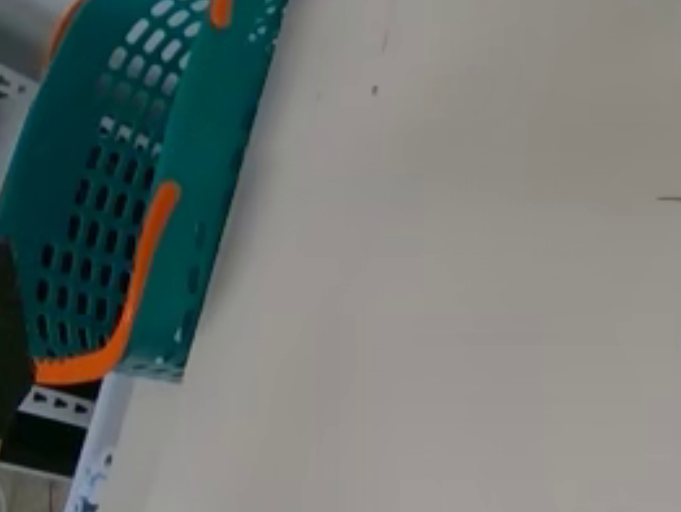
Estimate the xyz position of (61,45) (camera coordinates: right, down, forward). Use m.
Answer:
(-0.250, -0.189, 0.943)

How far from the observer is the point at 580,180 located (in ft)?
1.715

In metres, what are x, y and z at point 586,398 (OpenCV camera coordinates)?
(0.116, 0.068, 0.475)

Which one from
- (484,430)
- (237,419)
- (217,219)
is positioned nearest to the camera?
(484,430)

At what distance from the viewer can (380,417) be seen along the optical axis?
1.873ft

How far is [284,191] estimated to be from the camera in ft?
2.342

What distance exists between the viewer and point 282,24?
2.603ft

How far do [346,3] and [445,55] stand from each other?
0.130 meters

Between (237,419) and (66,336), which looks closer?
(237,419)

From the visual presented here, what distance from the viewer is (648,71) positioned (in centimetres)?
51.3

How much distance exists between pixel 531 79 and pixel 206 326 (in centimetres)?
29.5

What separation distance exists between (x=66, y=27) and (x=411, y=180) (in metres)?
0.467

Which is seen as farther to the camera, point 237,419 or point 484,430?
point 237,419

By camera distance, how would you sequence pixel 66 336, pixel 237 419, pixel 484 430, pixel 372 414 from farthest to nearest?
pixel 66 336
pixel 237 419
pixel 372 414
pixel 484 430

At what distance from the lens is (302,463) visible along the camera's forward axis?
1.988 feet

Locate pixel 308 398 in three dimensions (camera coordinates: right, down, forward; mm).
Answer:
(-19, 87, 623)

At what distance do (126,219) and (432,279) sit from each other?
45.9 centimetres

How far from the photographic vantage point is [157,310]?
72.0cm

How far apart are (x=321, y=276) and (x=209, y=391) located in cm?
11.9

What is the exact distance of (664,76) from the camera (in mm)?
505

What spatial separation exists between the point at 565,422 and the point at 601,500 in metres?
0.043

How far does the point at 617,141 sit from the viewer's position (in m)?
0.514

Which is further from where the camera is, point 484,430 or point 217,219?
point 217,219
